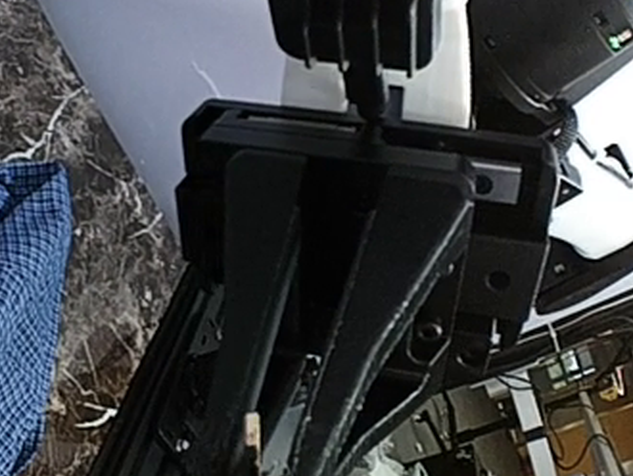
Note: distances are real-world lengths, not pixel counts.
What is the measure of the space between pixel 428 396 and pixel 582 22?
12.8 cm

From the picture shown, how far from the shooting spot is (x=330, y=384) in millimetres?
123

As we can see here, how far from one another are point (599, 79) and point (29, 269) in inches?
12.37

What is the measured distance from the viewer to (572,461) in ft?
2.790

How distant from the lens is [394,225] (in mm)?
141

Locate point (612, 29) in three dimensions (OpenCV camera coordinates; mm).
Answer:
(100, -65, 196)

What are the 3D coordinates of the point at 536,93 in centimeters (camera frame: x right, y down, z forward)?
(7.8, -4.9, 22.0)

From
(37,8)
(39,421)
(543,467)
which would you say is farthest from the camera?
(543,467)

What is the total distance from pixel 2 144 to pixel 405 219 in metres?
0.463

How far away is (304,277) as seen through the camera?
17.1 centimetres

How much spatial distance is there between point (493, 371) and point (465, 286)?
28.41 inches

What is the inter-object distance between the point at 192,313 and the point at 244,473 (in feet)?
2.083

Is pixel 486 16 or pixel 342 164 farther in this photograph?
pixel 486 16

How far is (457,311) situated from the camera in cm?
18.5

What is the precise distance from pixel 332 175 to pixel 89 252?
0.467 meters

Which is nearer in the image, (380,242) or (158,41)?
(380,242)

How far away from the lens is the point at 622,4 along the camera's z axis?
19.0 cm

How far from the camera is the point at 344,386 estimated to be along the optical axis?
123 mm

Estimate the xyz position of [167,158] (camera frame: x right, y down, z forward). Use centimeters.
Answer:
(-17.2, -9.2, 74.5)

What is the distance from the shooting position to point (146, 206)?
0.711 m

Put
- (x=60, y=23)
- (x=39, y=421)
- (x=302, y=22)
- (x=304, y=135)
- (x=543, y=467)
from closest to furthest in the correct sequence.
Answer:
(x=302, y=22)
(x=304, y=135)
(x=39, y=421)
(x=60, y=23)
(x=543, y=467)

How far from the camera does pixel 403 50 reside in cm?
14.1
